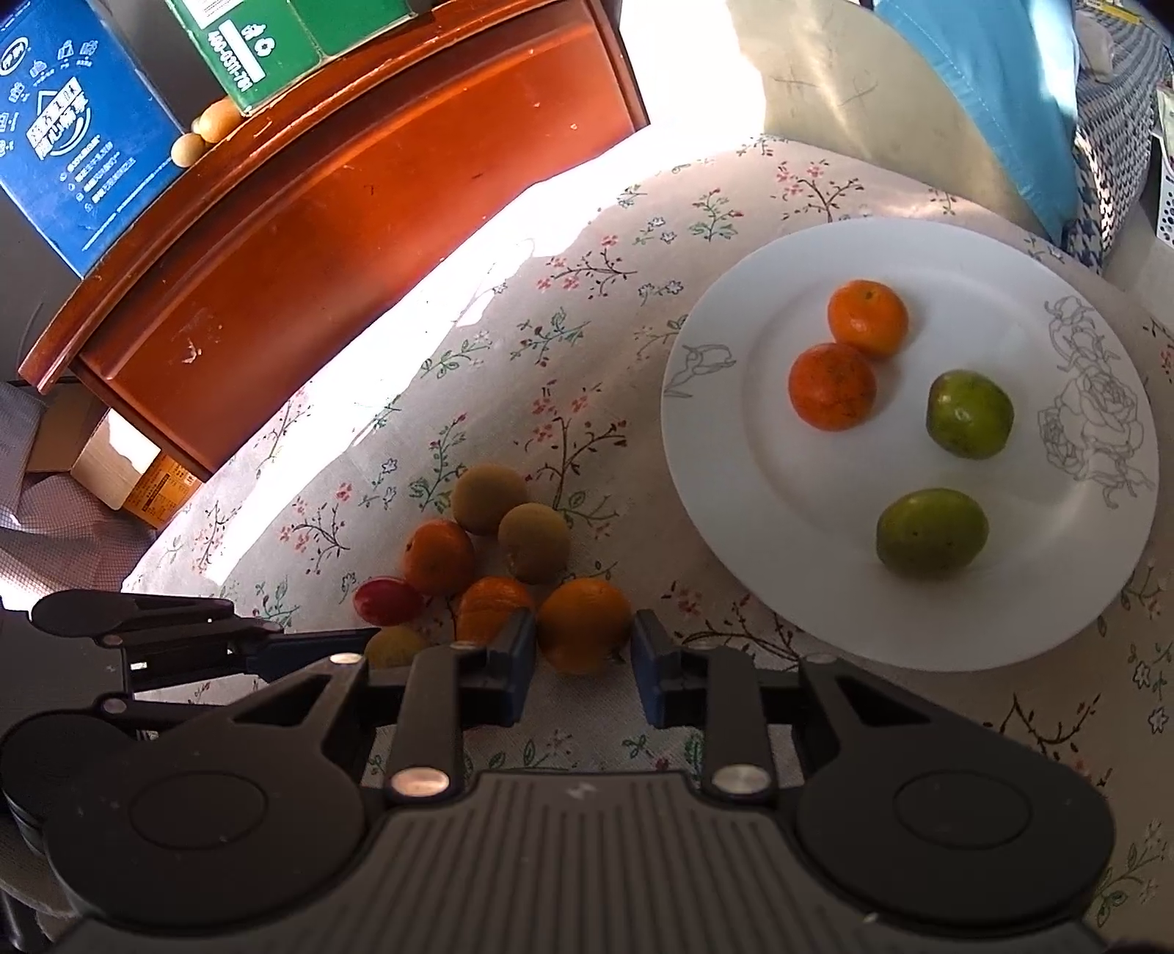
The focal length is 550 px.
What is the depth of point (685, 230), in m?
0.274
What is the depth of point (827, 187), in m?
0.248
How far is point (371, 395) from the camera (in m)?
0.300
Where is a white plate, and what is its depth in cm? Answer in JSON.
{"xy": [742, 514], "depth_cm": 17.2}
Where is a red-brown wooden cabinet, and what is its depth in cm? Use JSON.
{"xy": [352, 219], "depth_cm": 30.1}
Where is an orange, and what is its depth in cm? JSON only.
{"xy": [582, 624], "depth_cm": 14.1}
